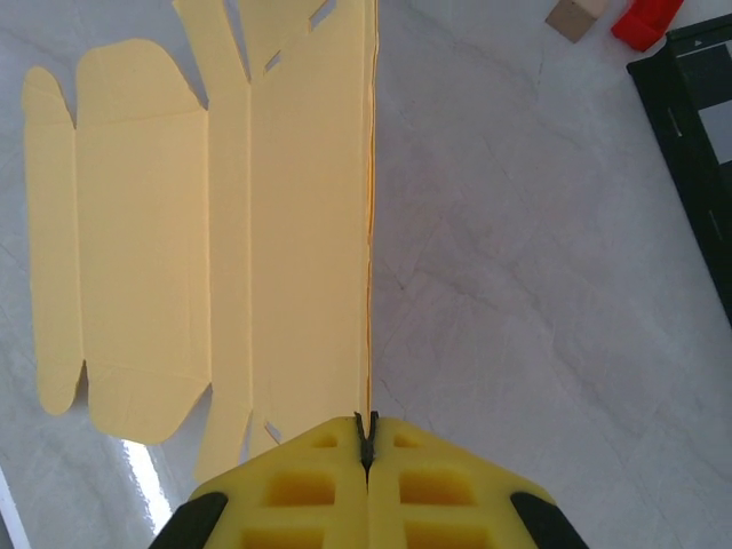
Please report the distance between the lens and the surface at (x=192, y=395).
23.3 centimetres.
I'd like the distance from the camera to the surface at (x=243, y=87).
19.1 centimetres.
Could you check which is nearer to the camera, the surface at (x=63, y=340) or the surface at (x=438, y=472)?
The surface at (x=438, y=472).
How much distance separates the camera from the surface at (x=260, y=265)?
18.6 centimetres.
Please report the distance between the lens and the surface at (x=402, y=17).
33.5 centimetres.
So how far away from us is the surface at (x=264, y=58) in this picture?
17.3 centimetres.
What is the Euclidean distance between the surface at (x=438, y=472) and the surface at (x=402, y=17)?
34.8 centimetres.
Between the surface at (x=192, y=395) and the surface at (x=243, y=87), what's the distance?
15.3 centimetres.
